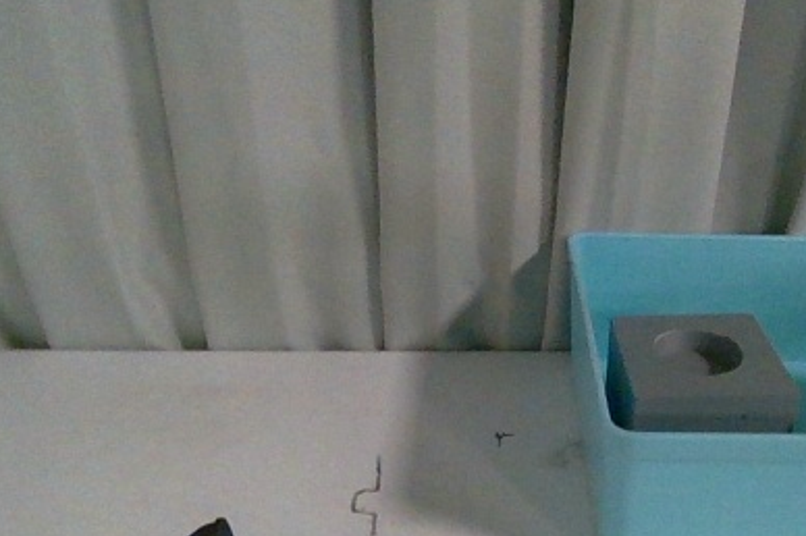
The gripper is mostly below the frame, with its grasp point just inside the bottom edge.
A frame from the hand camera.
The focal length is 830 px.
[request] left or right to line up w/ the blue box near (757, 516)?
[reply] It's right for the blue box.
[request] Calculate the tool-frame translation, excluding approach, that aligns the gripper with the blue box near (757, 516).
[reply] Move the gripper 13 cm right and 20 cm down.
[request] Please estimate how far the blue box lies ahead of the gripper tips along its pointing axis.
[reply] 24 cm ahead.
